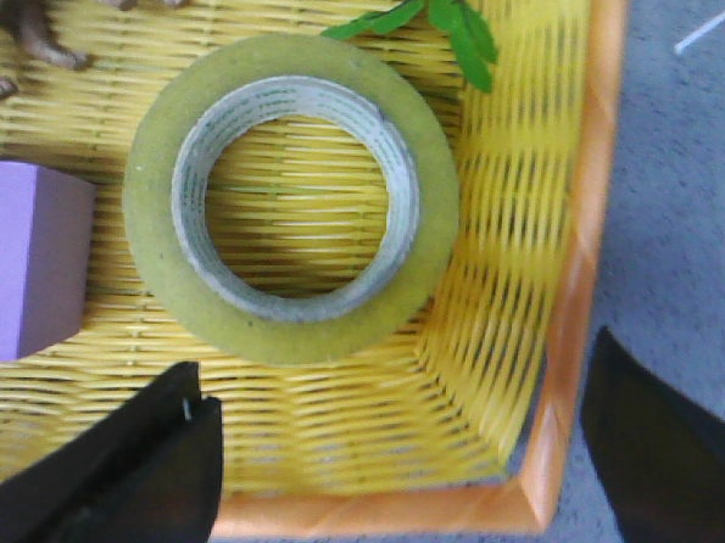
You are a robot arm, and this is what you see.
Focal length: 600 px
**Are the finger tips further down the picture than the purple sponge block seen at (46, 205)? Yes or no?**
Yes.

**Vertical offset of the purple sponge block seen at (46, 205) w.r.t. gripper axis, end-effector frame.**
You need 1.2 cm up.

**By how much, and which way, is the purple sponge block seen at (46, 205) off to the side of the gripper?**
That's 11.3 cm left.

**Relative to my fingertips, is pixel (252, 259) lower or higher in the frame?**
Pixel (252, 259) is higher in the frame.

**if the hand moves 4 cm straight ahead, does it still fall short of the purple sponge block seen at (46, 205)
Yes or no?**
Yes

